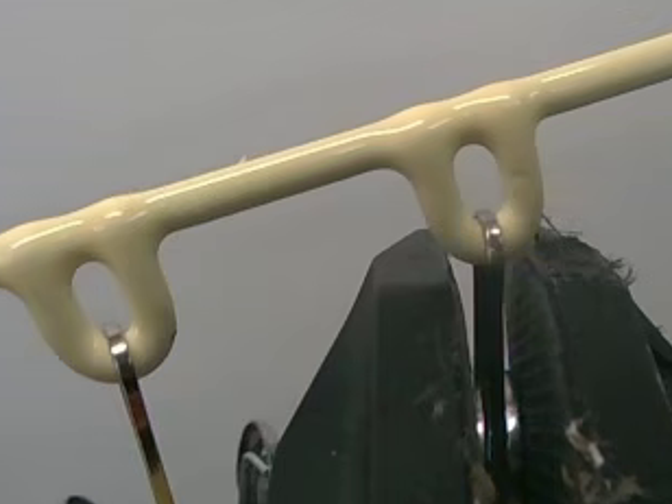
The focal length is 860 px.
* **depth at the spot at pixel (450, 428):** 3 inches
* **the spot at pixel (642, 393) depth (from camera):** 3 inches
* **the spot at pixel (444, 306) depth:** 3 inches
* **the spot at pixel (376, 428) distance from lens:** 3 inches
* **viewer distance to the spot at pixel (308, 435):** 3 inches
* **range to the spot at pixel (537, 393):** 3 inches
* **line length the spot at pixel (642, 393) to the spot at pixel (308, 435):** 1 inch
